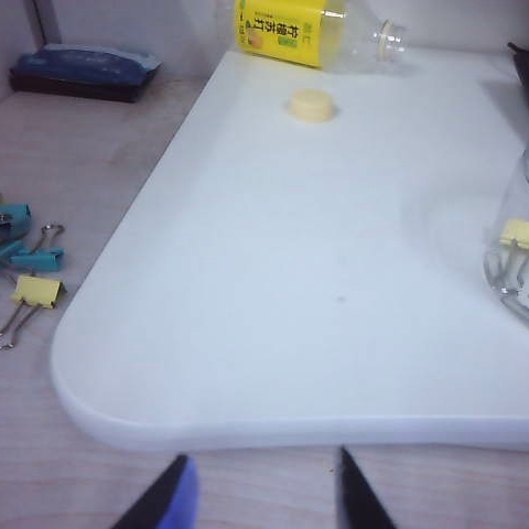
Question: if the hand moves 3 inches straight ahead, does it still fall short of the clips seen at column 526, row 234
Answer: yes

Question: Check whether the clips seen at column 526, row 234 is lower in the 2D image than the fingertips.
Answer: no

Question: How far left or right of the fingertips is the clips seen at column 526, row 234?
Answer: right: 9.7 centimeters

